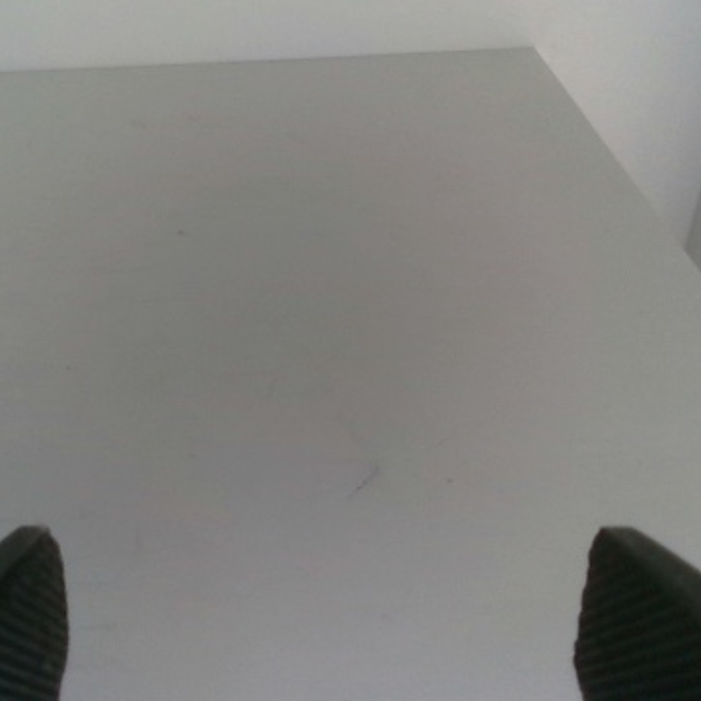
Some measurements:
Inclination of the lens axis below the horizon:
37 deg
